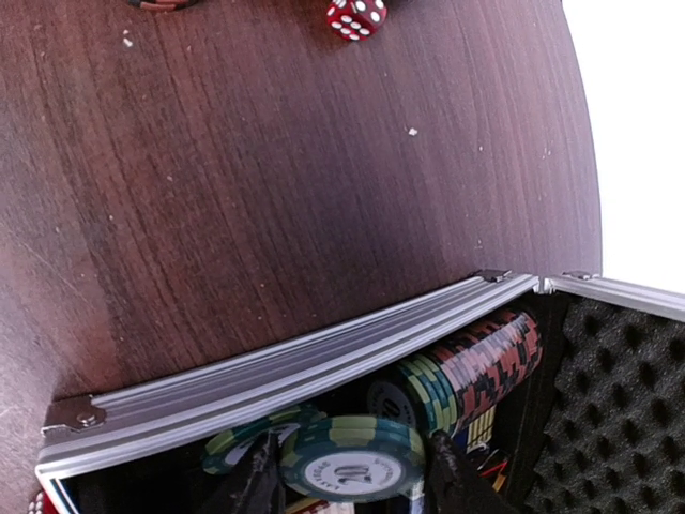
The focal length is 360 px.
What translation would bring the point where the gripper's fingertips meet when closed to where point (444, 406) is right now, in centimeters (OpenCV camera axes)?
(3.1, -0.4, 1.9)

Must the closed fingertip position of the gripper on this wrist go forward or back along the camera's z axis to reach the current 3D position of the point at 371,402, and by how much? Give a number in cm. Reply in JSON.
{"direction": "forward", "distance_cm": 3.6}

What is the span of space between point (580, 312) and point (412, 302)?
9.5cm

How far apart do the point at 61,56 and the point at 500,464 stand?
25.4 cm

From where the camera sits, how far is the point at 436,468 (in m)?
0.078

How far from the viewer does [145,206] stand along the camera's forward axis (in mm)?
88

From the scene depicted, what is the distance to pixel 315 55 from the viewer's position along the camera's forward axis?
114 millimetres

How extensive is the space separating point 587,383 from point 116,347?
0.213m

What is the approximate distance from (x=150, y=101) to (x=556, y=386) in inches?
9.03

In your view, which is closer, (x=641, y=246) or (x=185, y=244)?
(x=185, y=244)

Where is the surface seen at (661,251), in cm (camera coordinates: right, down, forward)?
(36.4, -0.4, 31.1)

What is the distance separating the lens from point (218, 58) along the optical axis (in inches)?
3.71

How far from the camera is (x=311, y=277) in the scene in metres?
0.124

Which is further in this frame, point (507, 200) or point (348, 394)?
point (507, 200)

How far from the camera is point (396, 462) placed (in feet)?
0.274

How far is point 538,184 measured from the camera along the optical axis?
0.228 metres

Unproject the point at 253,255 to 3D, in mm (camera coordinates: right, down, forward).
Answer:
(-29, 0, 110)

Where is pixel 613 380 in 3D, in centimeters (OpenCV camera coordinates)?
(13.6, 6.4, 14.4)

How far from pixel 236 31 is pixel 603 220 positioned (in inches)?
16.54

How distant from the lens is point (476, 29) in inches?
6.71

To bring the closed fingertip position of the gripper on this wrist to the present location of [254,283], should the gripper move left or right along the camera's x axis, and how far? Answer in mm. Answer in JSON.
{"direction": "left", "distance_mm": 31}

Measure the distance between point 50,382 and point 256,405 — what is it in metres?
0.062

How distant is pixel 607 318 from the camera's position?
14.6cm

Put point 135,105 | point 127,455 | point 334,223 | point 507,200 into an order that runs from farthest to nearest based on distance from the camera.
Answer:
point 507,200
point 334,223
point 135,105
point 127,455

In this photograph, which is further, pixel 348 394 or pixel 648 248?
pixel 648 248

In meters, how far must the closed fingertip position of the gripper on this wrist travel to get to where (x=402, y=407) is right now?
0.029

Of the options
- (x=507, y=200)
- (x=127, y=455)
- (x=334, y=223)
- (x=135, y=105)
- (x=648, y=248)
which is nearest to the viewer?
(x=127, y=455)
